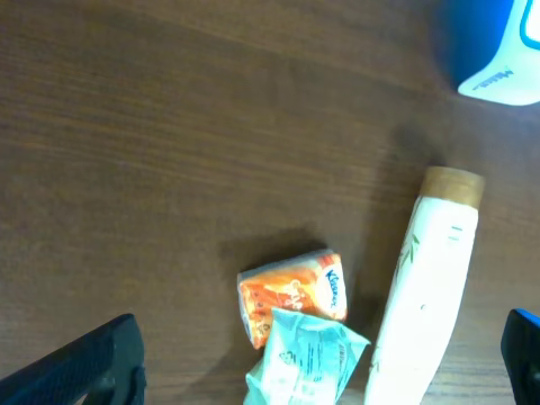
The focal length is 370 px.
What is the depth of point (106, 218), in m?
0.241
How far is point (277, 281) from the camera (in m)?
0.253
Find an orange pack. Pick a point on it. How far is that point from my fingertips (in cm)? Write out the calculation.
Where the fingertips would meet: pixel (320, 332), depth ≈ 9.5 cm
Orange pack: pixel (297, 285), depth ≈ 25.6 cm
Ahead = object depth - fingertip depth = 25.6 - 9.5 = 16.1 cm
Right of the fingertips ≈ -1.8 cm
Down from the fingertips ≈ 2.3 cm
Straight-line distance = √(ahead² + right² + down²) = √(16.1² + (-1.8)² + 2.3²) = 16.4 cm
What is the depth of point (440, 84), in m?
0.323
